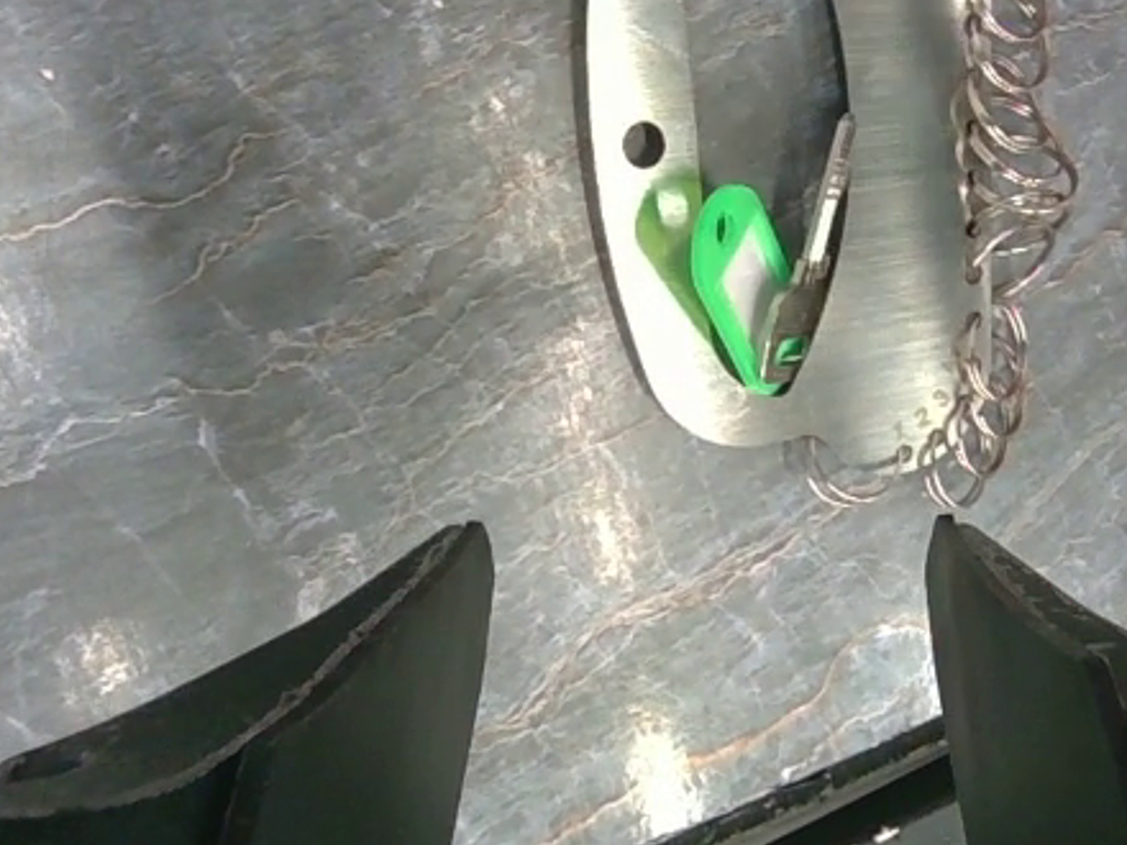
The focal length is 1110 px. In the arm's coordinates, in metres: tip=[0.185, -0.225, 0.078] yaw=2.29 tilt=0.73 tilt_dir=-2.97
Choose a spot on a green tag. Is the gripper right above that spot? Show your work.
Green tag: at (738, 262)
Spot straight below the gripper: (554, 422)
Error right in the picture ≈ 0.032 m
Error up in the picture ≈ 0.030 m
Picture right, in the arm's axes = (cos(yaw), sin(yaw)) = (cos(2.29), sin(2.29)) = (-0.659, 0.752)
Picture up, in the arm's axes = (-sin(yaw), cos(yaw)) = (-0.752, -0.659)
Move = error right × picture right + error up × picture up = 0.032 × (-0.659, 0.752) + 0.030 × (-0.752, -0.659) = (-0.044, 0.004) m
Goal = tip + move = (0.185, -0.225) + (-0.044, 0.004) = (0.141, -0.221) m
Distance to move = √((-0.044)² + 0.004²) = 0.044 m
Lined up (within 0.02 m)? 0.044 ≥ 0.02, so no
